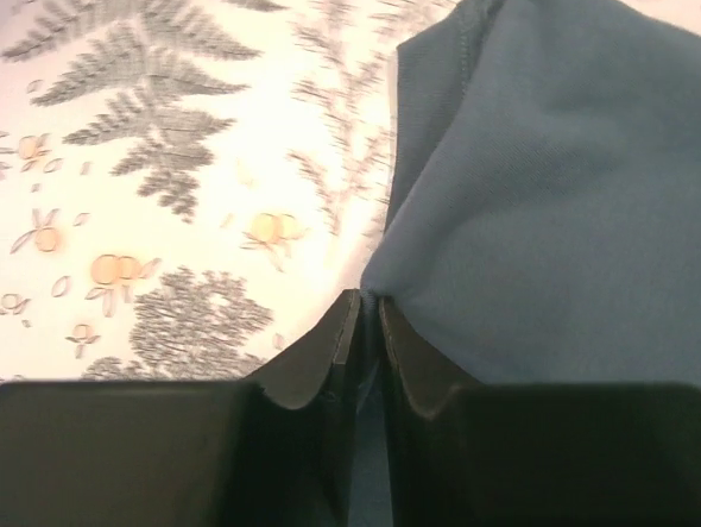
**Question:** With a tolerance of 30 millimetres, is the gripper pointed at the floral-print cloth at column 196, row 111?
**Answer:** No

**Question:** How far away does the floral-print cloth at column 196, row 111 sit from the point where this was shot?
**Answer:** 166 millimetres

